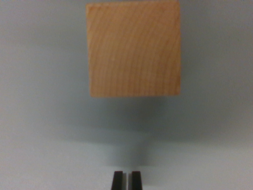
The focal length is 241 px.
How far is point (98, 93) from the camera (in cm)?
11.6
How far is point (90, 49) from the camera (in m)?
0.114
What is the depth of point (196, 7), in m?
0.152
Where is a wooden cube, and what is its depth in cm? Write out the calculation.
Location: (134, 48)
Edge pixels: (87, 50), (180, 47)
Size in pixels = sqrt((180 - 87)**2 + (50 - 47)**2) = 93 px
Real size ~ 4.3 cm
Depth = focal length * real size / size in pixels = 241 * 4.3 / 93 = 11.1 cm
